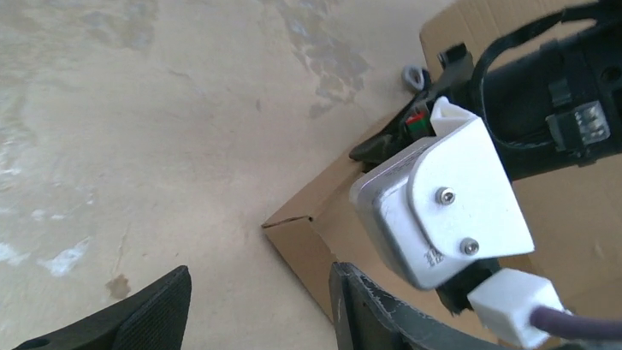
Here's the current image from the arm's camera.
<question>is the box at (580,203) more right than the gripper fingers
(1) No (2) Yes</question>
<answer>(2) Yes</answer>
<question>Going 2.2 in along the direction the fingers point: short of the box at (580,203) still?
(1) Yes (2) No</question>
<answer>(1) Yes</answer>
